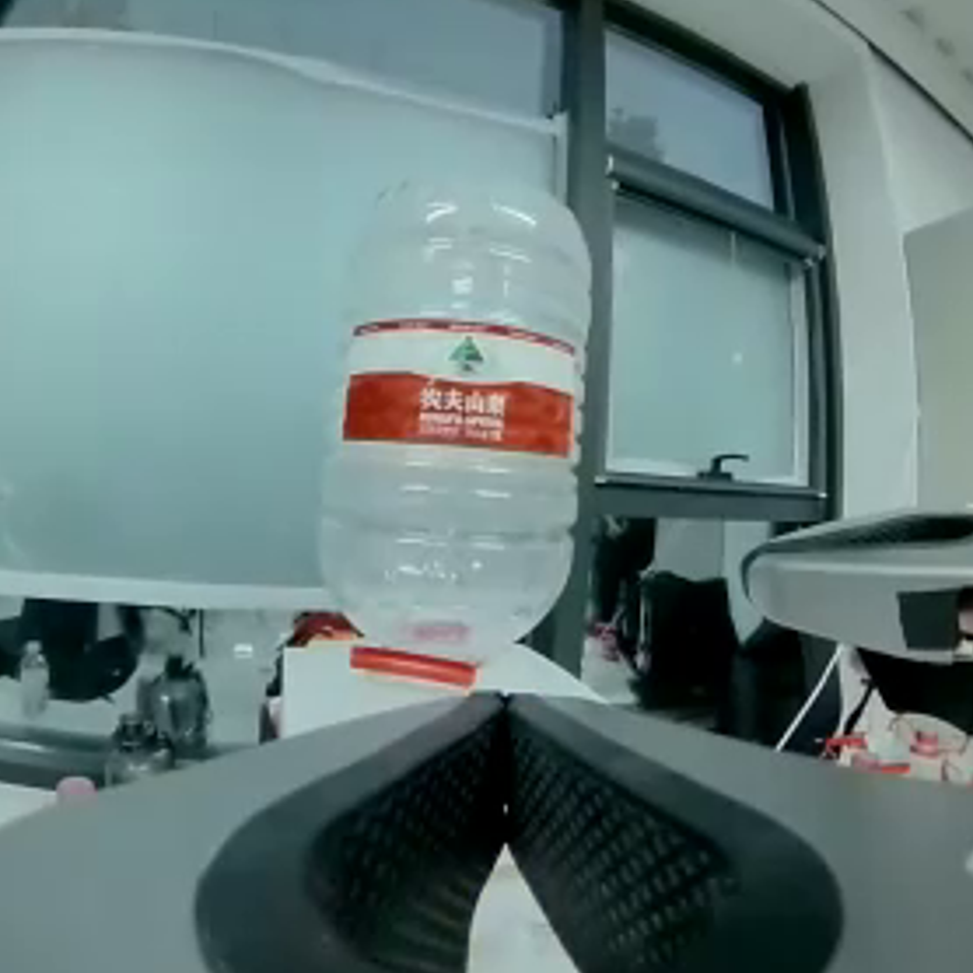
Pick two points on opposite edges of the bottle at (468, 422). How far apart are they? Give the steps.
Real size: about 19.4 cm
Opposite edges: (341, 414), (579, 430)
Size in pixels = sqrt((579 - 341)^2 + (430 - 414)^2) = 239 px
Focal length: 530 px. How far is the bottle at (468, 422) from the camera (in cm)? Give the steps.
Distance = focal length * real size / size in pixels = 530 * 19.4 / 239 = 43.0 cm
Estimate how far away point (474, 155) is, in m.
1.14
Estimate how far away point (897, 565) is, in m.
0.14
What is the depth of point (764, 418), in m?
1.40
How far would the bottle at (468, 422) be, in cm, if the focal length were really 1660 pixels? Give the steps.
Distance = focal length * real size / size in pixels = 1660 * 19.4 / 239 = 134.7 cm
